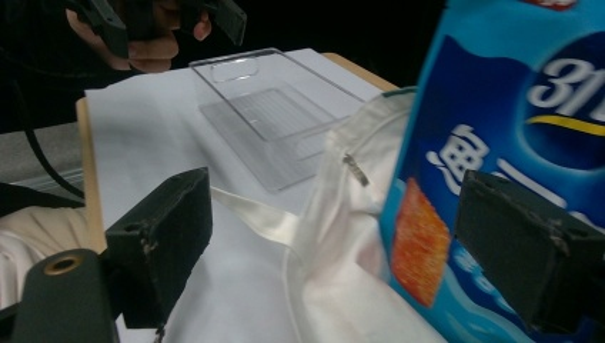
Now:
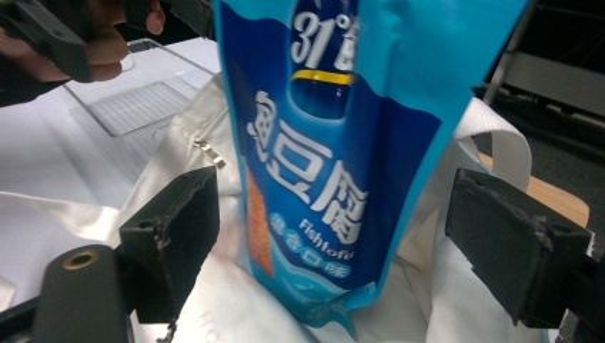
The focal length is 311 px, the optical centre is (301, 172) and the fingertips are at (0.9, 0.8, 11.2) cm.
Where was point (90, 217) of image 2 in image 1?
[275, 220]
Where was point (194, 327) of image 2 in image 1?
out of view
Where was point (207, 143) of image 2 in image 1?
[354, 160]
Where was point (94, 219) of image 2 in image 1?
[279, 222]
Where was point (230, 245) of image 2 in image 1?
[374, 265]
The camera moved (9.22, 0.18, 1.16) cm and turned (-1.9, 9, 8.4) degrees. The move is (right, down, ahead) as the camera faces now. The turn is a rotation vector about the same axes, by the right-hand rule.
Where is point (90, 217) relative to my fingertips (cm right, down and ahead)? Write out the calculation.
Same point in image 1: (275, 220)
Lens distortion: small
Without the rotation = (275, 220) rotated by (1.9, -9, -8.4) degrees = (232, 218)
Parallax in x = 232 - 90 = 142 px
Pixels from centre = 232 - 301 = -69 px
Depth = (focal length × move right - pixels from centre × move ahead) / parallax = (311 × 9.22 - (-69) × 1.16) / 142 = (2867.42 - (-80.04)) / 142 = 2947.46 / 142 = 20.8 cm
Right of the camera ≈ -14.3 cm
Down from the camera ≈ 3.1 cm
From the fingertips = (right, down, depth) - fingertips = (-14.3, 3.1, 20.8) - (0.9, 0.8, 11.2) = (-15.2, 2.3, 9.6) cm
Would the fingertips close on that exact spot? no
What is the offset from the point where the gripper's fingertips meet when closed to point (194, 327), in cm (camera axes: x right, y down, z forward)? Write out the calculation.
Same point in image 1: out of view, so can't triangulate
Depth by eye ≈ 20.2 cm
Right of the camera = (x - centre x) × depth / focal length = (194 - 301) × 20.2 / 311 = -6.9 cm
Down from the camera = (y - centre y) × depth / focal length = (327 - 172) × 20.2 / 311 = 10.1 cm
From the fingertips = (right, down, depth) - fingertips = (-6.9, 10.1, 20.2) - (0.9, 0.8, 11.2) = (-7.8, 9.3, 9.0) cm
Would the fingertips close on that exact spot? no
